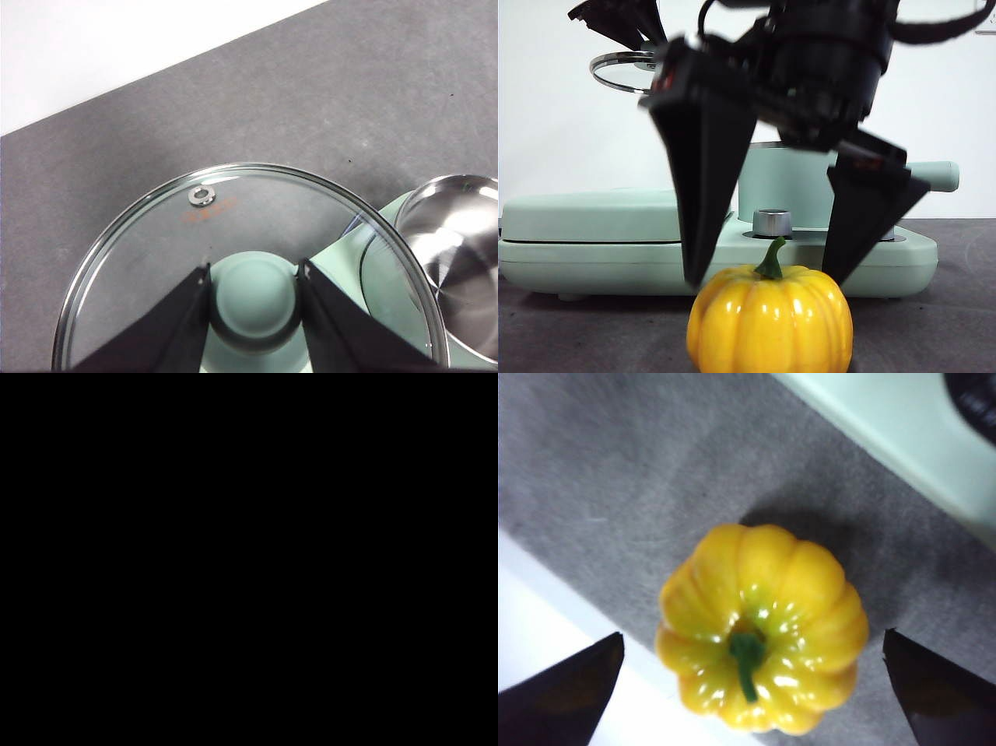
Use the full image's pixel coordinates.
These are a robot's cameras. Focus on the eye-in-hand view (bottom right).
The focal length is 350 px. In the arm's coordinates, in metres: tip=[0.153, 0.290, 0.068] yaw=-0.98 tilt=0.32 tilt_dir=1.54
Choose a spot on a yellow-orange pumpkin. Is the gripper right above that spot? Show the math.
Yellow-orange pumpkin: pixel (763, 630)
Spot straight below the gripper: (755, 642)
Gap right in the image ≈ 0.003 m
Gap up in the image ≈ 0.006 m
Image right, in the arm's axes = (cos(yaw), sin(yaw)) = (cos(-0.98), sin(-0.98)) = (0.557, -0.830)
Image up, in the arm's axes = (-sin(yaw), cos(yaw)) = (0.830, 0.557)
Move = gap right × image right + gap up × image up = 0.003 × (0.557, -0.830) + 0.006 × (0.830, 0.557) = (0.007, 0.001) m
Target = tip + move = (0.153, 0.290) + (0.007, 0.001) = (0.160, 0.291) m
Distance to move = √(0.007² + 0.001²) = 0.007 m
Lined up (within 0.02 m)? 0.007 < 0.02, so yes
